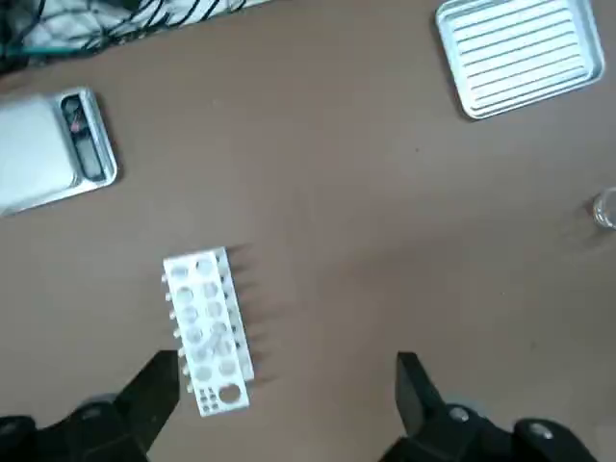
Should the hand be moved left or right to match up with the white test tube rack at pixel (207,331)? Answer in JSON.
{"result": "left"}
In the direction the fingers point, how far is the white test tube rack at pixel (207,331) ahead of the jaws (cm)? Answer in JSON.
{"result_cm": 33.9}
